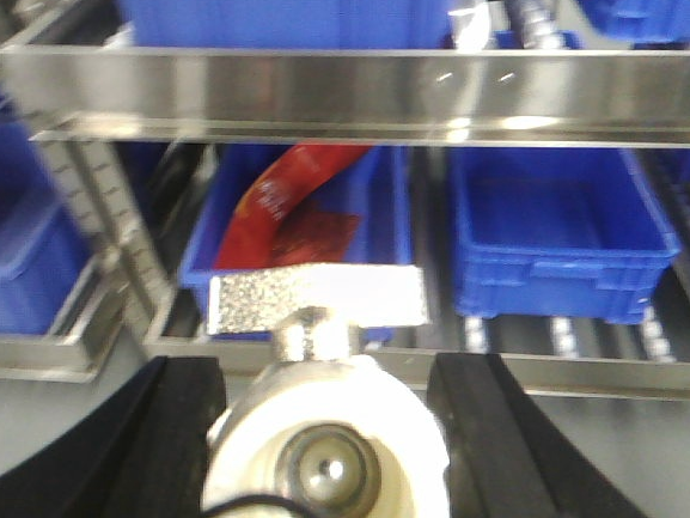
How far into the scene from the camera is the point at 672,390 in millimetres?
1064

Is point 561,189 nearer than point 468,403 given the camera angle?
No

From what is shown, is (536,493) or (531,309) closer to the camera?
(536,493)

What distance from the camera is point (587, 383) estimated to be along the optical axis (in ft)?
3.456

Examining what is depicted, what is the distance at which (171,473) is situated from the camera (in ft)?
0.275

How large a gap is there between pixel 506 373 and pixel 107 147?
29.40 inches

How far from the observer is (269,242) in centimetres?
108.6

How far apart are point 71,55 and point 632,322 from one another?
3.187 feet

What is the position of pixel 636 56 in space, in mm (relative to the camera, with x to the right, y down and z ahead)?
(279, -194, 573)

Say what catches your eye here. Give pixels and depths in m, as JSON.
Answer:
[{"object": "valve", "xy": [330, 453], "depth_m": 0.120}]

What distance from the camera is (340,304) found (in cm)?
16.0

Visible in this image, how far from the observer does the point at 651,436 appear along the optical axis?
1.019 meters

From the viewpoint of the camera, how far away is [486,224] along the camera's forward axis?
121.1 cm

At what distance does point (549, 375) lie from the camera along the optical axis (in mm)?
1042

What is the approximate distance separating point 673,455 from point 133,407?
1.120 meters

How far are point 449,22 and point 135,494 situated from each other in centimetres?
59.9

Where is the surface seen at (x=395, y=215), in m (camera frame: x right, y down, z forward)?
(0.089, -0.077, 1.050)

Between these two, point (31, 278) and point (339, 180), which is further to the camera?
point (339, 180)
